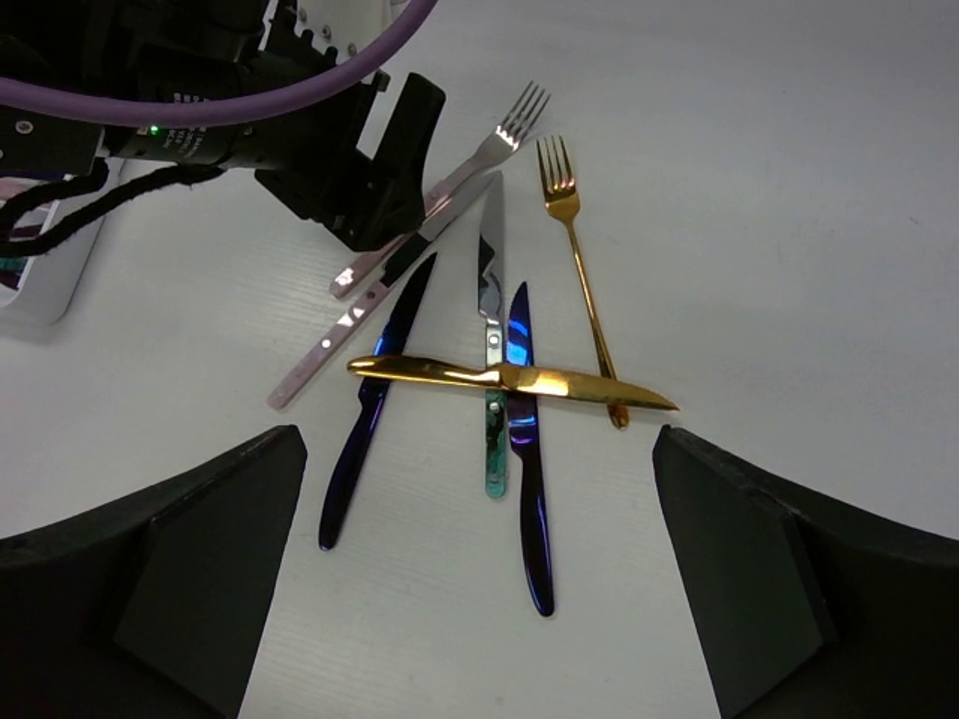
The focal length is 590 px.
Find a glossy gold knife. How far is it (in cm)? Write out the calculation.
Location: (510, 379)
Edge pixels: (354, 361), (663, 396)
Size in the image = sqrt((663 - 354)**2 + (396 - 361)**2) = 311 px
True size ~ 20.3 cm
Distance = focal length * true size / size in the image = 590 * 20.3 / 311 = 38.5 cm
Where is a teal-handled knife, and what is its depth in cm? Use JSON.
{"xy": [492, 450], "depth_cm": 37.6}
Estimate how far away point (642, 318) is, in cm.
39.3
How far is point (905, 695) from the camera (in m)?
0.06
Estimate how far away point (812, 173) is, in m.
0.41
